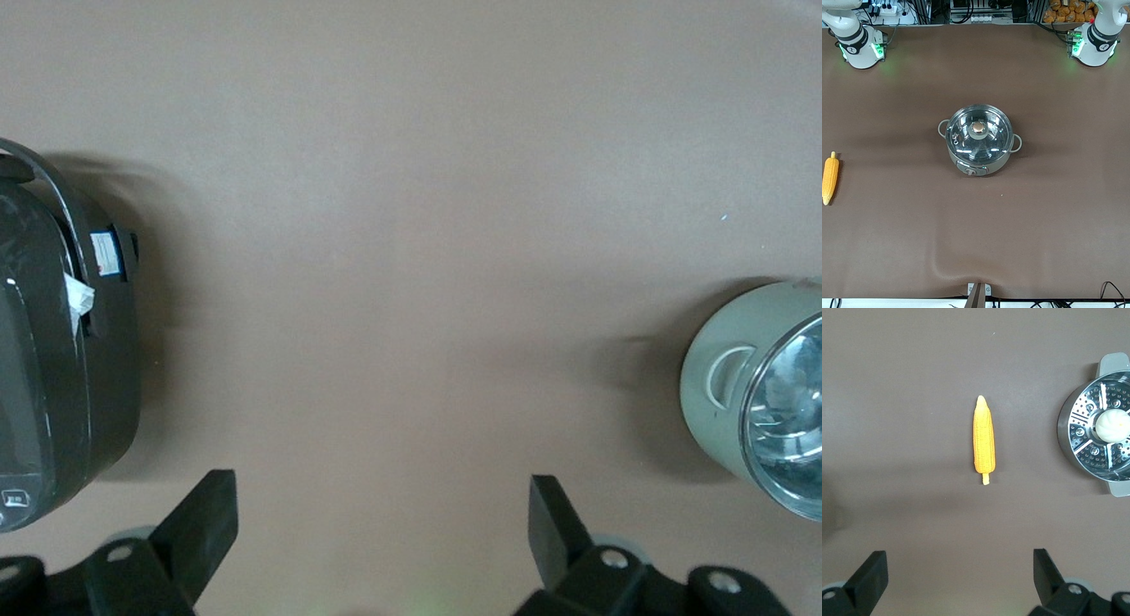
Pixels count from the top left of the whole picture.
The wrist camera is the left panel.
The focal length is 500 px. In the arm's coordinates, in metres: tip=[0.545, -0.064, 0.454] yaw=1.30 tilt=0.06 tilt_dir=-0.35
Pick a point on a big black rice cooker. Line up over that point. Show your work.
Big black rice cooker: at (58, 373)
Where the gripper would land: (408, 310)
Error right in the picture ~ -0.325 m
Error up in the picture ~ -0.029 m
Picture right, in the arm's axes = (cos(yaw), sin(yaw)) = (cos(1.30), sin(1.30)) = (0.267, 0.964)
Picture up, in the arm's axes = (-sin(yaw), cos(yaw)) = (-0.964, 0.267)
Move = error right * picture right + error up * picture up = -0.325 * (0.267, 0.964) + (-0.029) * (-0.964, 0.267) = (-0.059, -0.321) m
Target = tip + move = (0.545, -0.064) + (-0.059, -0.321) = (0.486, -0.385) m
Distance to move = sqrt((-0.059)**2 + (-0.321)**2) = 0.326 m
Lined up before moving (within 0.02 m)? 0.326 >= 0.02, so no
